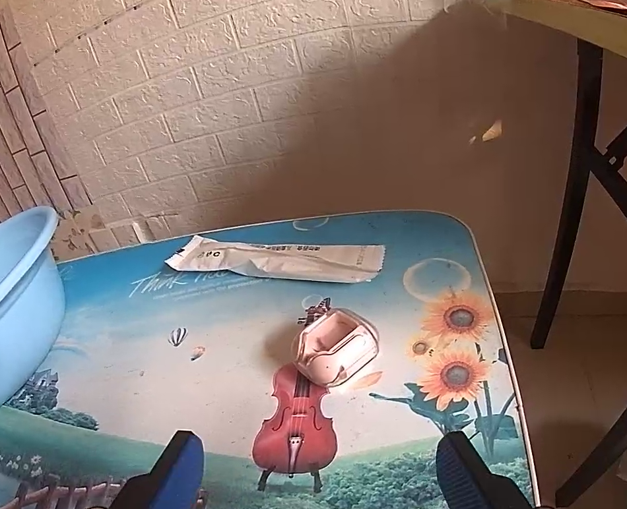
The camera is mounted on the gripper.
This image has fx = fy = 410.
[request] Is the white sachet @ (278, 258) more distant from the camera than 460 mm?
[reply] nope
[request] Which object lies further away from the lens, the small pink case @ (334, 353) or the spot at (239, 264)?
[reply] That would be the spot at (239, 264).
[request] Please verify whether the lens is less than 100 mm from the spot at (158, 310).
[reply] nope
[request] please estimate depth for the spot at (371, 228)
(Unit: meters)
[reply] It's about 0.352 m away.
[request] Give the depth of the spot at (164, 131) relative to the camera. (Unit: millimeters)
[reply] The depth is 778 mm.
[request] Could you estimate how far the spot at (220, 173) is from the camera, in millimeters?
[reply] 825 mm, roughly.
